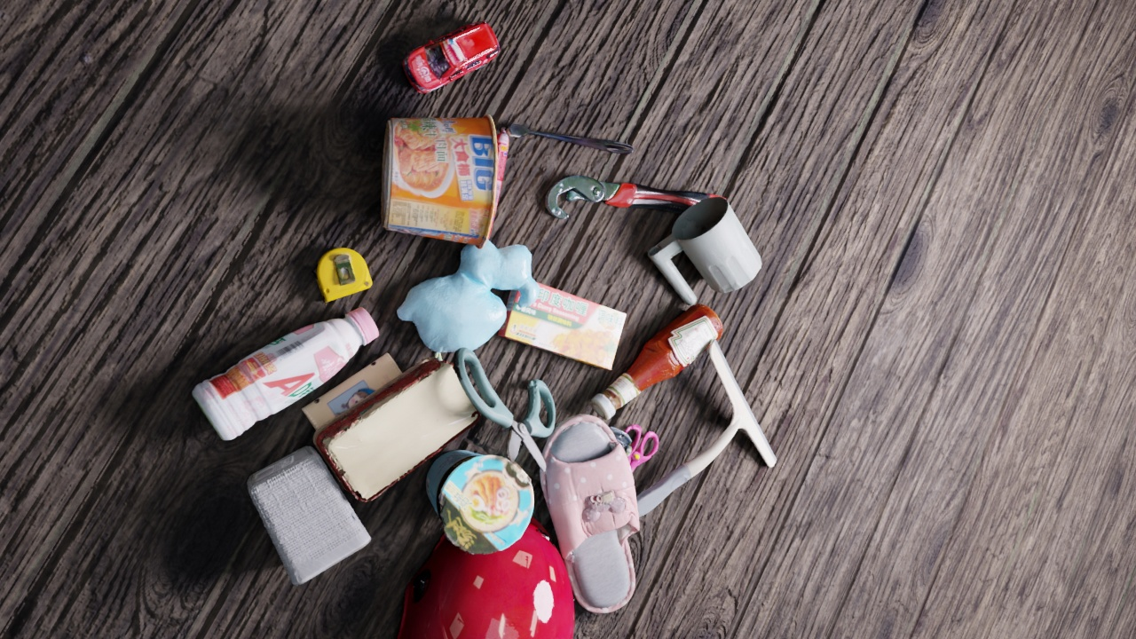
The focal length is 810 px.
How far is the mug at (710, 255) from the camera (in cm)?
108.7
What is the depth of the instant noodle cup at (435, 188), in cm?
90.3
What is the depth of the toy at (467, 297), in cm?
96.4
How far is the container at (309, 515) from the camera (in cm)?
88.0
